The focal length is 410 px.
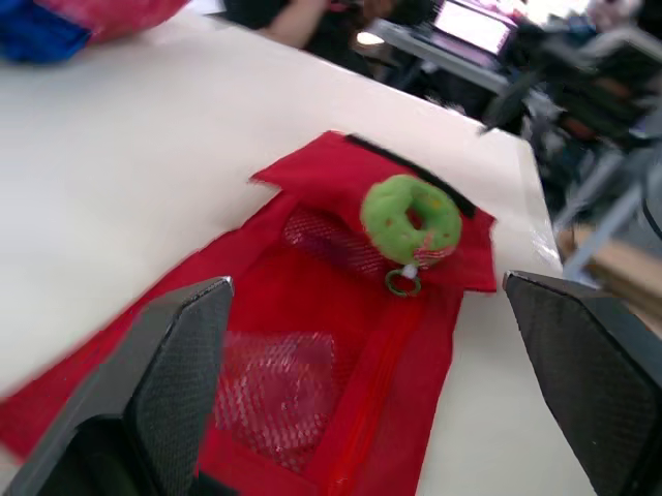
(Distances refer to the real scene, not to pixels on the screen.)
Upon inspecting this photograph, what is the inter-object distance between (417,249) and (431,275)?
0.102 feet

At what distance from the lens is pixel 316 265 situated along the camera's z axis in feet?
0.917

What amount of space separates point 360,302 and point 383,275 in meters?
0.031

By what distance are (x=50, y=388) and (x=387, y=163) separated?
243 millimetres

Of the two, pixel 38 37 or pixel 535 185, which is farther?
pixel 535 185

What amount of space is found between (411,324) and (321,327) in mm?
62

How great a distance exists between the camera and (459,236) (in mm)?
268

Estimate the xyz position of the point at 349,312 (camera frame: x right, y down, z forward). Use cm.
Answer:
(1.1, 4.0, 25.9)

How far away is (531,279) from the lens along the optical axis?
0.092 m

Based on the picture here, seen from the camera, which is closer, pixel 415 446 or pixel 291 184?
pixel 415 446

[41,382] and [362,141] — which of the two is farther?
[362,141]

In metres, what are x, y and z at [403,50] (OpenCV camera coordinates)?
(0.190, -0.528, 1.075)

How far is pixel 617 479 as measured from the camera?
64 mm

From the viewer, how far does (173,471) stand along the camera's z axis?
0.216ft

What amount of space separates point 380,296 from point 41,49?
40.7cm

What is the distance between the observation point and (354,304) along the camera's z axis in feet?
0.869

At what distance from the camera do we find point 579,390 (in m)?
0.073

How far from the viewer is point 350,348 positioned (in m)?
0.237

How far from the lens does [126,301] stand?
218mm

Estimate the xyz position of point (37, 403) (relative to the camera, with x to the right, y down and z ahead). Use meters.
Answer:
(-0.122, 0.064, 0.167)

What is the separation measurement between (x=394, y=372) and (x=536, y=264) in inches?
8.98

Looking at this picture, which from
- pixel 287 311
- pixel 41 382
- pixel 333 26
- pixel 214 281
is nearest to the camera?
pixel 214 281

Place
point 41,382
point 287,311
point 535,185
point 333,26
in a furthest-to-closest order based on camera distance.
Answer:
point 333,26
point 535,185
point 287,311
point 41,382
